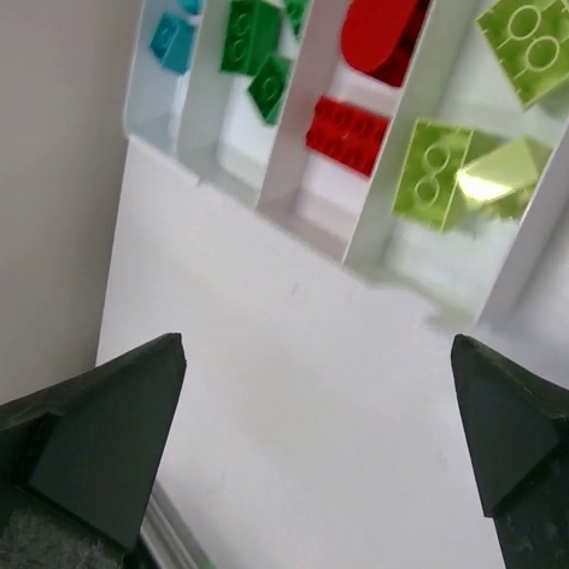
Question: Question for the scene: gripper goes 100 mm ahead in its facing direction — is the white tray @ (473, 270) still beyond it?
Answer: no

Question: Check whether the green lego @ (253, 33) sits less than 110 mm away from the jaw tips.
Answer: no

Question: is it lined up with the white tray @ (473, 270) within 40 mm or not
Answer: no

